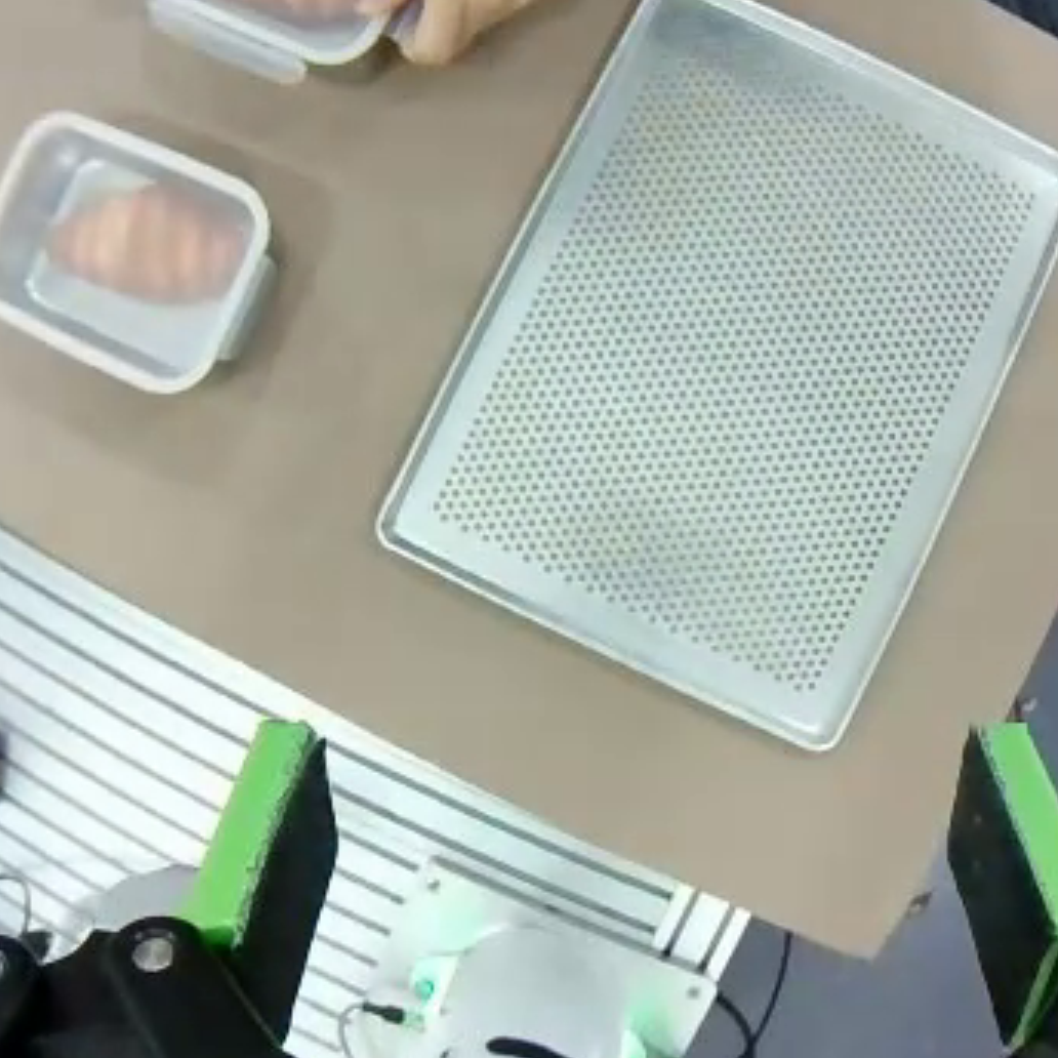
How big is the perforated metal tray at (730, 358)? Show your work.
Physical size ≈ 40.8 cm
Edges: (597, 649), (889, 66)
Size in the image = √((889 − 597)² + (649 − 66)²) = 652 px
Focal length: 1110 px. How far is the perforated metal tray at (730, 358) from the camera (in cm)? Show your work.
Depth = focal length × physical size / size in the image = 1110 × 40.8 / 652 = 69.5 cm
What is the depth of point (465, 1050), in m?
0.61
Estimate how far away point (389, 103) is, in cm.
67.7
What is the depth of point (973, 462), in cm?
66.6
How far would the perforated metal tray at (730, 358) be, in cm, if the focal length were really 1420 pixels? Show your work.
Depth = focal length × physical size / size in the image = 1420 × 40.8 / 652 = 88.9 cm
